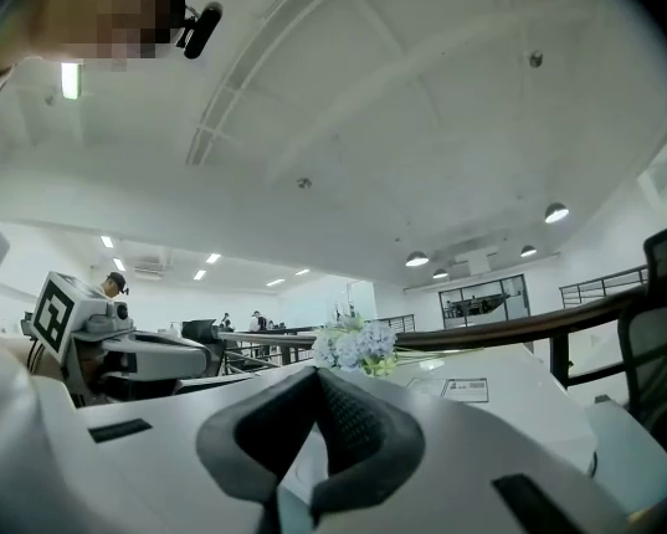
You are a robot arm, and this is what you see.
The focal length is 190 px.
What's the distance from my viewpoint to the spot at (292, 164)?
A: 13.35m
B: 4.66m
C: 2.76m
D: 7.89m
C: 2.76m
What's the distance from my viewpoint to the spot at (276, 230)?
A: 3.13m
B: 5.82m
A: 3.13m
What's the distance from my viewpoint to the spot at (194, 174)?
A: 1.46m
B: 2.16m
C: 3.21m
B: 2.16m
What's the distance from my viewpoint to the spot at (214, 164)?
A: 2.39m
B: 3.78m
A: 2.39m
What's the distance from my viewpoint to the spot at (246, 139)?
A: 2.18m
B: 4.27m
A: 2.18m
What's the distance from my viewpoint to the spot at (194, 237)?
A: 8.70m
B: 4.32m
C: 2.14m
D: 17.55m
C: 2.14m
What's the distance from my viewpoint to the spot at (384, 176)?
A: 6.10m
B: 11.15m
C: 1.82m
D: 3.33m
D: 3.33m
